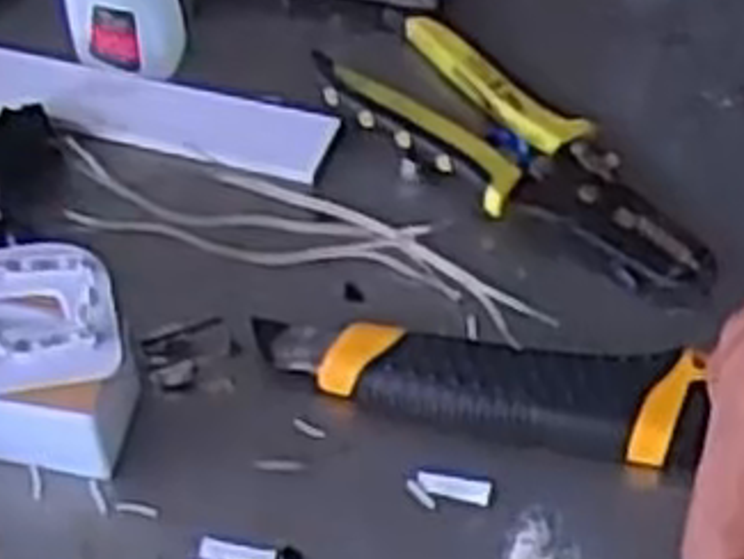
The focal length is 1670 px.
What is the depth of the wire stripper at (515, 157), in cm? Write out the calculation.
Endpoints: (316, 50), (678, 301)
Real span ≈ 16.5 cm
Span in pixels = √((678 − 316)² + (301 − 50)²) = 441 px
Distance from the camera = focal length × real span / span in pixels = 1670 × 16.5 / 441 = 62.5 cm
